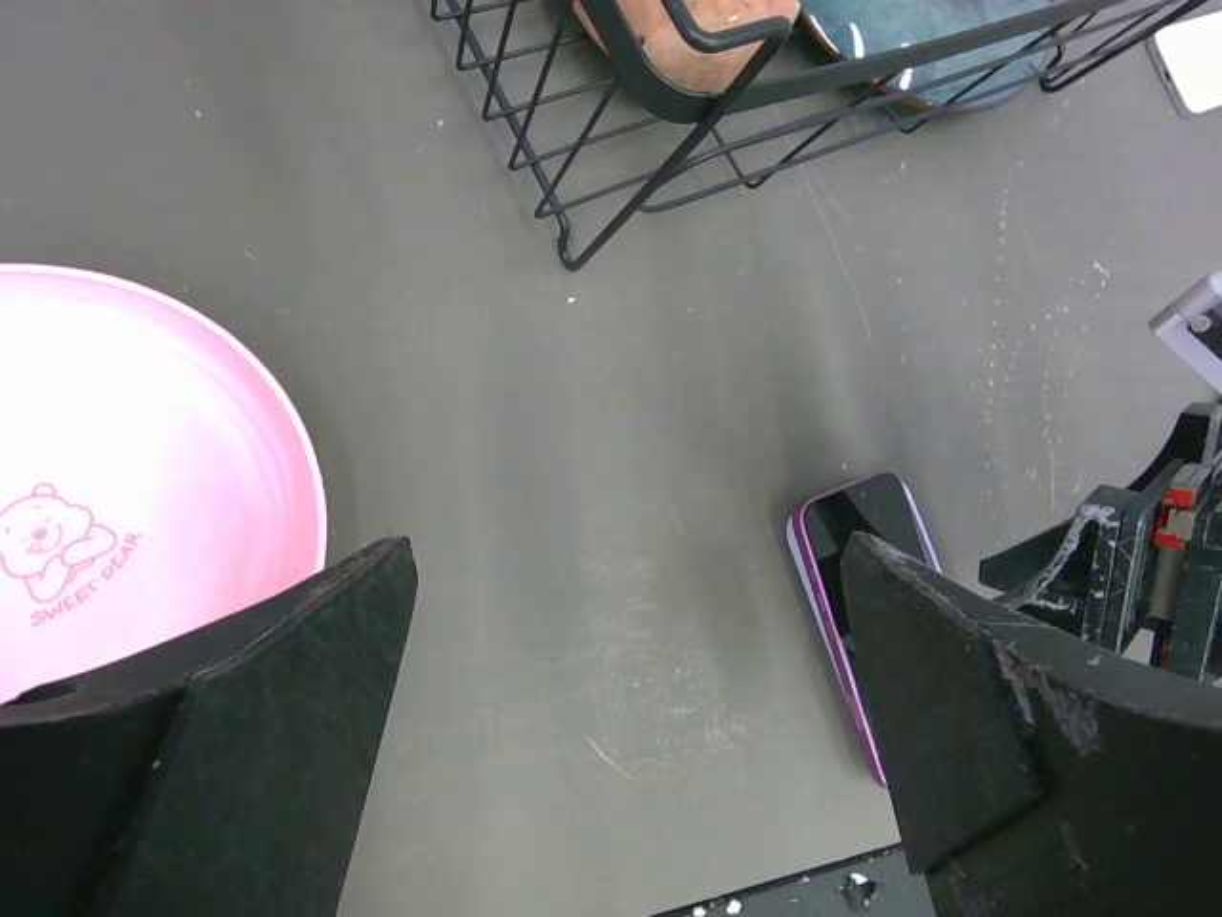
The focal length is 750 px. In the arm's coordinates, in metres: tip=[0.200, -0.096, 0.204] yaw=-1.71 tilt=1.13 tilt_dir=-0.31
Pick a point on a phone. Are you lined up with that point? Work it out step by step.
Phone: pixel (875, 505)
Going straight down, the gripper lands at: (485, 598)
Gap right in the image ≈ 0.193 m
Gap up in the image ≈ 0.048 m
Image right, in the arm's axes = (cos(yaw), sin(yaw)) = (cos(-1.71), sin(-1.71)) = (-0.139, -0.990)
Image up, in the arm's axes = (-sin(yaw), cos(yaw)) = (0.990, -0.139)
Move = gap right * image right + gap up * image up = 0.193 * (-0.139, -0.990) + 0.048 * (0.990, -0.139) = (0.021, -0.198) m
Target = tip + move = (0.200, -0.096) + (0.021, -0.198) = (0.221, -0.294) m
Length of the move = sqrt(0.021^2 + (-0.198)^2) = 0.199 m
Lined up (within 0.02 m)? 0.199 >= 0.02, so no
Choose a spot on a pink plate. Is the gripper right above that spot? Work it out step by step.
Pink plate: pixel (163, 507)
Going straight down, the gripper lands at: (485, 598)
Gap right in the image ≈ -0.127 m
Gap up in the image ≈ 0.032 m
Image right, in the arm's axes = (cos(yaw), sin(yaw)) = (cos(-1.71), sin(-1.71)) = (-0.139, -0.990)
Image up, in the arm's axes = (-sin(yaw), cos(yaw)) = (0.990, -0.139)
Move = gap right * image right + gap up * image up = -0.127 * (-0.139, -0.990) + 0.032 * (0.990, -0.139) = (0.049, 0.121) m
Target = tip + move = (0.200, -0.096) + (0.049, 0.121) = (0.249, 0.025) m
Length of the move = sqrt(0.049^2 + 0.121^2) = 0.131 m
Lined up (within 0.02 m)? 0.131 >= 0.02, so no
